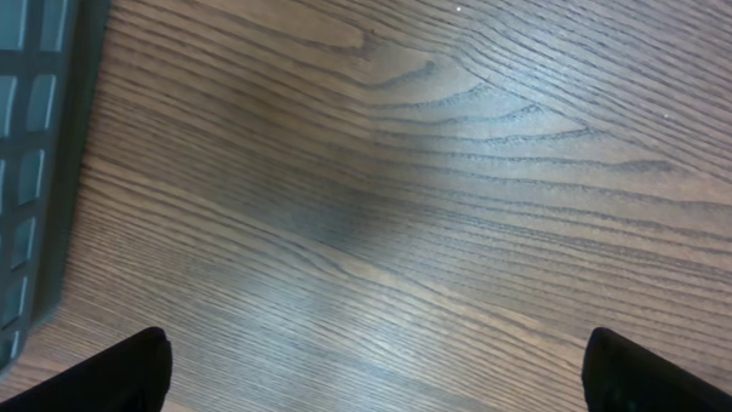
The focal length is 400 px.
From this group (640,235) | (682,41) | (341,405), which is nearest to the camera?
(682,41)

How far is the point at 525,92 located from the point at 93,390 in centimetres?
21.8

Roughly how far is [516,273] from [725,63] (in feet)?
0.507

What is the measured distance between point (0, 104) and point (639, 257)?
13.05 inches

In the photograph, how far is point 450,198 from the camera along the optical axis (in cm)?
23.1

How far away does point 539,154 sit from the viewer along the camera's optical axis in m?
0.221

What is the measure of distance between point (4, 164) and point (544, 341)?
30.7 cm

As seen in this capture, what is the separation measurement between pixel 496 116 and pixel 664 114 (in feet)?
0.299

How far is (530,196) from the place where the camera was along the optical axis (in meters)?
0.228

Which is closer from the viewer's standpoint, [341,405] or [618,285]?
[618,285]

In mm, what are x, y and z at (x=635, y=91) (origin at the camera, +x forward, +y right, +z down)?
(208, 145, -62)

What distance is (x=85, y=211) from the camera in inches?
9.76

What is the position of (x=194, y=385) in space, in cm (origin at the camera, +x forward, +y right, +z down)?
(28.3, -12.4, 13.0)

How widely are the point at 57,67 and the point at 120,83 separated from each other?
0.130 ft

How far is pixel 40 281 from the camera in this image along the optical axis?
0.794ft

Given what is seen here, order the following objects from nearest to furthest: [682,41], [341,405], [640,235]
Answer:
[682,41] < [640,235] < [341,405]

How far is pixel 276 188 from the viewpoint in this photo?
0.773 ft

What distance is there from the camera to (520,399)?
0.268m

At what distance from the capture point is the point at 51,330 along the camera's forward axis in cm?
27.7

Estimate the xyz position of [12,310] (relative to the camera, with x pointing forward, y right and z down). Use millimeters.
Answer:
(211, -190, 56)

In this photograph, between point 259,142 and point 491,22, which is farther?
point 259,142

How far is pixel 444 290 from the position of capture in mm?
248

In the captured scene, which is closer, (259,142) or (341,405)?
(259,142)
